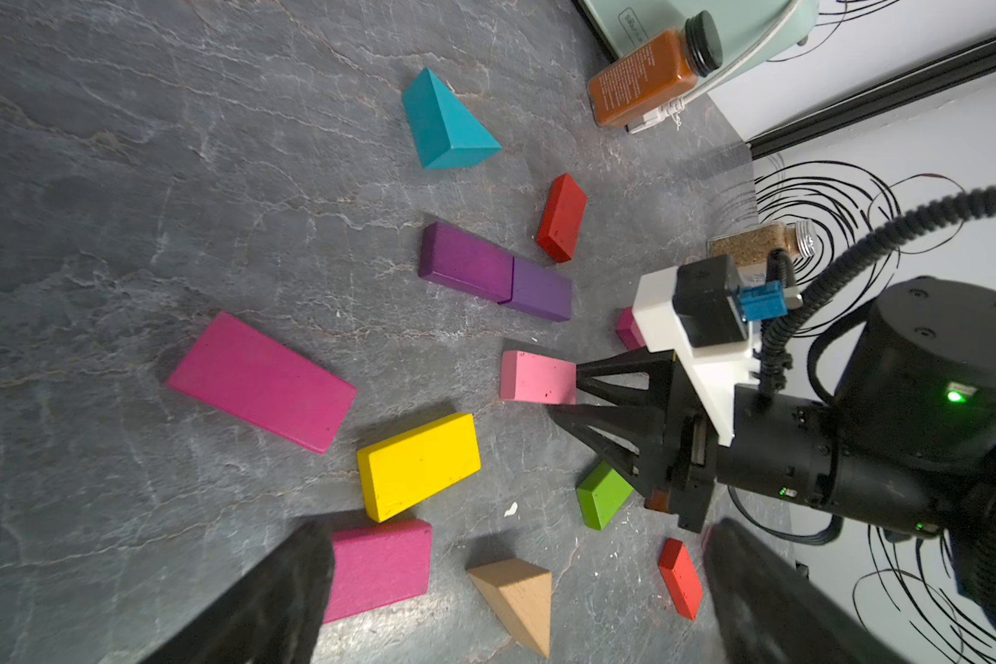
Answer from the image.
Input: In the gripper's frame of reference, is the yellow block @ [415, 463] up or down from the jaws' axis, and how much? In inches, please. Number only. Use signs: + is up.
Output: -2.5
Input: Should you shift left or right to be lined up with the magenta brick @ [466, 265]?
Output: left
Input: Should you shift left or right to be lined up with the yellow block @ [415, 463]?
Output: left
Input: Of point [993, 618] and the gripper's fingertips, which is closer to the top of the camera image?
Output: the gripper's fingertips
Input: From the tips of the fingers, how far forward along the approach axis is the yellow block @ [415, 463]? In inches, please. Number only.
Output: 3.2
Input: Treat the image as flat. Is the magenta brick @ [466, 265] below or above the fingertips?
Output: above
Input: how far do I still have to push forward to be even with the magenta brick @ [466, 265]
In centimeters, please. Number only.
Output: 15.6
